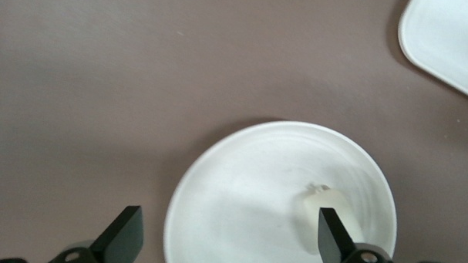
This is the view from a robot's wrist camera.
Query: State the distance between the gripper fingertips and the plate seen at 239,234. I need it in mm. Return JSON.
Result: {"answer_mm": 114}
